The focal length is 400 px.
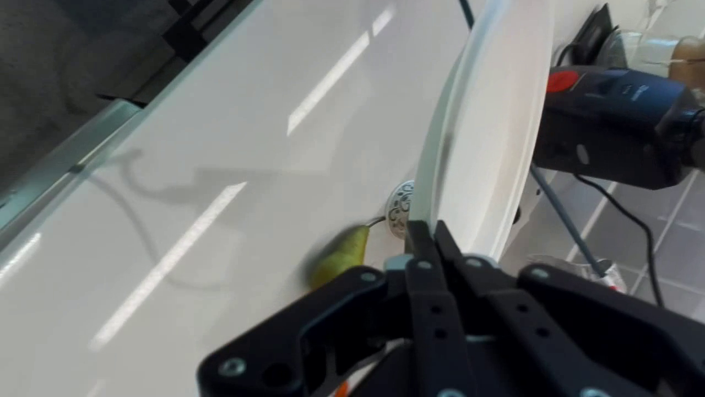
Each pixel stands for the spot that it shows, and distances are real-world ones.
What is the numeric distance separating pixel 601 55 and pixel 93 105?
3.921ft

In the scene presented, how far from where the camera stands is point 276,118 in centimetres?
42.9

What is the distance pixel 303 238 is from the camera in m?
0.485

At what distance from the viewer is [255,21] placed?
38.7 centimetres

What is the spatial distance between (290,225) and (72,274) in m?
0.211

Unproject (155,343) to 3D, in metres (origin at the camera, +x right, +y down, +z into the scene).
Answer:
(-0.199, 0.142, 0.402)

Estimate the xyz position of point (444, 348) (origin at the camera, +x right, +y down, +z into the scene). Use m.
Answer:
(0.018, 0.031, 0.084)

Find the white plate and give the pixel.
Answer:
[493, 132]

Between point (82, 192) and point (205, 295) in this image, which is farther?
point (205, 295)

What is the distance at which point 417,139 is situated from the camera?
1.814 ft

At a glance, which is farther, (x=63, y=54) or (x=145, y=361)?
(x=63, y=54)

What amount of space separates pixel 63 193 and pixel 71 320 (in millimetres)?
113

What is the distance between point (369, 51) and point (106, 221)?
32.6 cm

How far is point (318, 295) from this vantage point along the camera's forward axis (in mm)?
112

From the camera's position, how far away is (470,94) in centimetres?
15.0

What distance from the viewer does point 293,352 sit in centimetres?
9.1

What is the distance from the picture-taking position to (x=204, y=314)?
1.411ft

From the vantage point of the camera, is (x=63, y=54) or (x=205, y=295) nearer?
(x=205, y=295)
